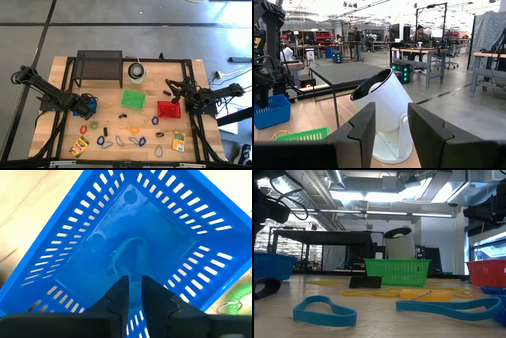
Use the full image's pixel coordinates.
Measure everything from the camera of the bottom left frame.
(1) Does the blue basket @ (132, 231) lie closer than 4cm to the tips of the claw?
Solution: no
